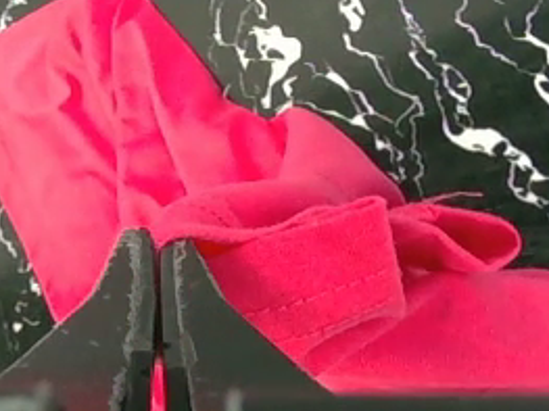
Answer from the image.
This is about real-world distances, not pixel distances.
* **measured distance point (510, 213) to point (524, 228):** 1.1 cm.
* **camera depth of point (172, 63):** 54.5 cm.
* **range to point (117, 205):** 53.7 cm.
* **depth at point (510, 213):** 47.0 cm.
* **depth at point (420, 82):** 50.2 cm.
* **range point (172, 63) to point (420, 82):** 16.3 cm.
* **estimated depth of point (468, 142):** 48.6 cm.
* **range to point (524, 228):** 46.6 cm.
